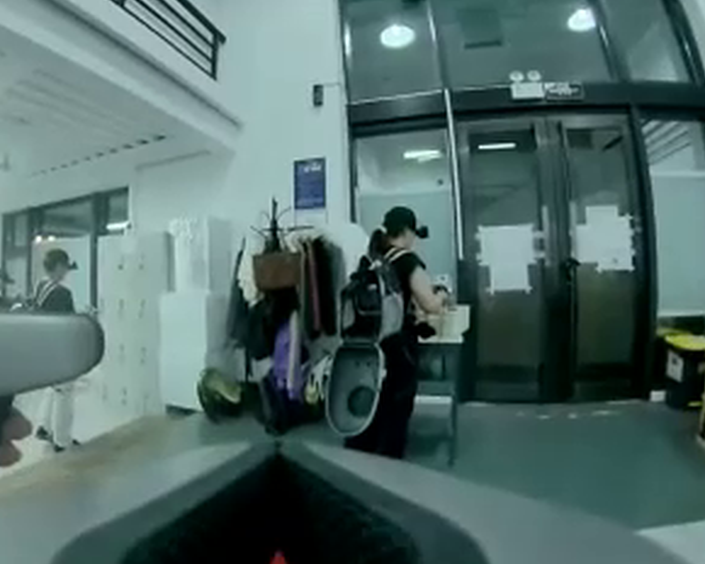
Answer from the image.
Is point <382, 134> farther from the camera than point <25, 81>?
Yes

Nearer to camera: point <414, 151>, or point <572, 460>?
Point <572, 460>

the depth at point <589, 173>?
About 9.5ft

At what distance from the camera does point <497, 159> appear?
About 10.0ft

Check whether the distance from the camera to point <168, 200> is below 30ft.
Yes

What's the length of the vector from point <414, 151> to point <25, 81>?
About 10.0ft

